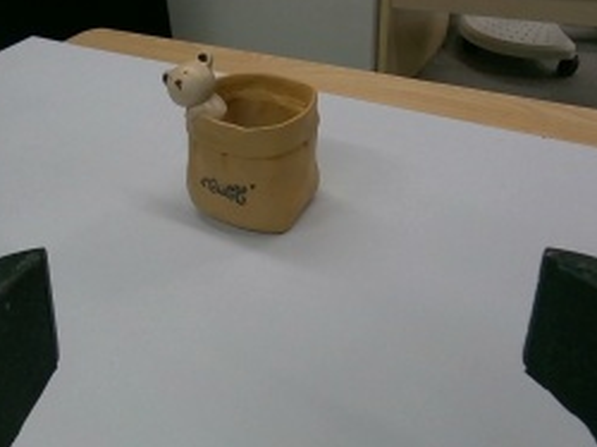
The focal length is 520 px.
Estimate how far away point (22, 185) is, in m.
0.404
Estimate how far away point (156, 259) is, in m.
0.321
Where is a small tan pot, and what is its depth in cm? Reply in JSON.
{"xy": [251, 151], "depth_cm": 28.5}
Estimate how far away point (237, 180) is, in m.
0.301
